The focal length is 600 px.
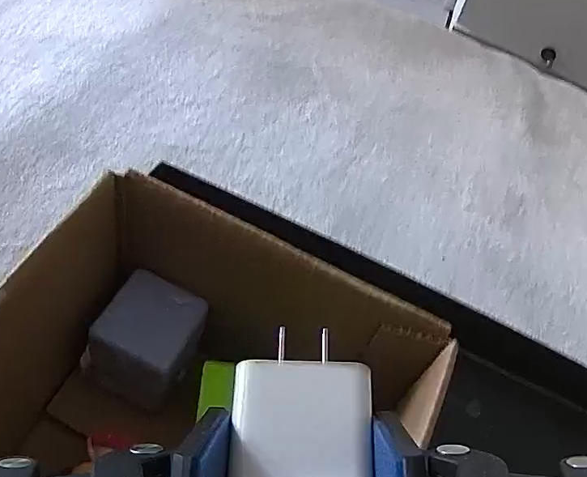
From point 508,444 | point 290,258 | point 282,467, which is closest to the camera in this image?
point 282,467

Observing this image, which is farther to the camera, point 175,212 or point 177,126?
point 177,126

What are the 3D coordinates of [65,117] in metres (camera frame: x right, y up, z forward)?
(-0.158, 0.085, 0.395)

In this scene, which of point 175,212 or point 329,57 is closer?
point 175,212

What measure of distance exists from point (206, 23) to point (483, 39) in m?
1.159

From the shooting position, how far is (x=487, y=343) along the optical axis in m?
0.315

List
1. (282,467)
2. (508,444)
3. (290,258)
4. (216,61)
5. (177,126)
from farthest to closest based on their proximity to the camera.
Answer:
1. (216,61)
2. (177,126)
3. (508,444)
4. (290,258)
5. (282,467)

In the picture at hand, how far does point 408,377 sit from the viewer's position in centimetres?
23.0

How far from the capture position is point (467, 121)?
49.8 centimetres

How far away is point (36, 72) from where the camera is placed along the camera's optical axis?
425 millimetres

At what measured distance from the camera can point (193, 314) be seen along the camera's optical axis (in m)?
0.248

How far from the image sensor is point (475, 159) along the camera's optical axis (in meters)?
0.465

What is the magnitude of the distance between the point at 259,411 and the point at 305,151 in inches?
12.53

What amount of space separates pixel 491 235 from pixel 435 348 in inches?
8.48

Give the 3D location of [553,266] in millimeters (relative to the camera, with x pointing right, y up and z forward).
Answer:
(185, -18, 402)

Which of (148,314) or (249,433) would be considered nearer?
(249,433)

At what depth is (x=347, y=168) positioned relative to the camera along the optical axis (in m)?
0.425

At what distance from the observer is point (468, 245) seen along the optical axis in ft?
1.306

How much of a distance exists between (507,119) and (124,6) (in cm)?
36.3

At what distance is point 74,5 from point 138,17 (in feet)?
0.218

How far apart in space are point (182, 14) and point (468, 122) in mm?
273

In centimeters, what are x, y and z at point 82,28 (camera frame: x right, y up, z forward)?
(-18.2, 18.3, 48.0)

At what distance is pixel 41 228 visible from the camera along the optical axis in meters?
0.325
